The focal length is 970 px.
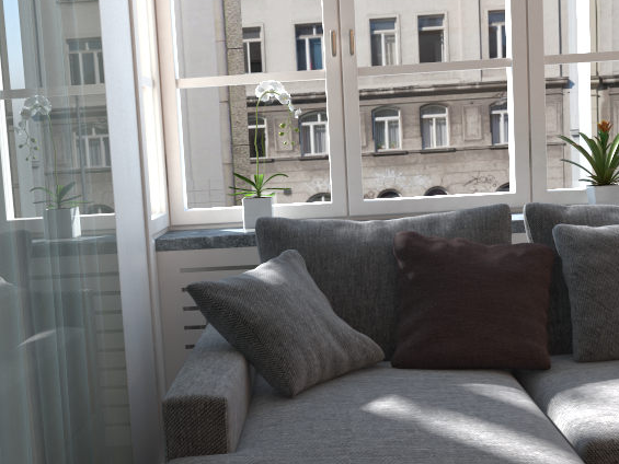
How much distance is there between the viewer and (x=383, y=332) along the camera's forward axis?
2987mm

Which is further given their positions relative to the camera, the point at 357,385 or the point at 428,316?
the point at 428,316

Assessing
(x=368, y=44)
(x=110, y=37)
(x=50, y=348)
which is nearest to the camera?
(x=50, y=348)

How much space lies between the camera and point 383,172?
59.1 metres

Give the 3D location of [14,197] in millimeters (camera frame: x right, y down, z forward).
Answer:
(-576, -68, 1866)

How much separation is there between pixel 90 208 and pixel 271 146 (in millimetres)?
58786

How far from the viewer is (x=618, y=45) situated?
51.7 metres

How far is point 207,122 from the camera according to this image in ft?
199

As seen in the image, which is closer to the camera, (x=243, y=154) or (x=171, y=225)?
(x=171, y=225)

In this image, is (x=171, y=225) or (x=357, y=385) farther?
(x=171, y=225)

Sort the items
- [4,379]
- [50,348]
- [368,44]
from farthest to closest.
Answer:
[368,44] → [50,348] → [4,379]

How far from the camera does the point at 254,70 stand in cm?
6088

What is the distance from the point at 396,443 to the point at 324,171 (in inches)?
2291

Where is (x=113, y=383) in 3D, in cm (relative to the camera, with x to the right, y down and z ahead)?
(-54, 42, 263)

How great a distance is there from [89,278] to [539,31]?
6.71ft

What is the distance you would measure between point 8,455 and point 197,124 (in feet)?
197

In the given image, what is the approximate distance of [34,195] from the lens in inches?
78.6

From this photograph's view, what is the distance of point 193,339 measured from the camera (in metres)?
3.45

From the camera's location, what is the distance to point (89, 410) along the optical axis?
235 cm

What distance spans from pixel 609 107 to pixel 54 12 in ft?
173

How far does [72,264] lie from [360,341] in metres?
0.95

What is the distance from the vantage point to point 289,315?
271cm

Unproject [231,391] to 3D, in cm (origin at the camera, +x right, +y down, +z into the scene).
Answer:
(-19, 38, 230)
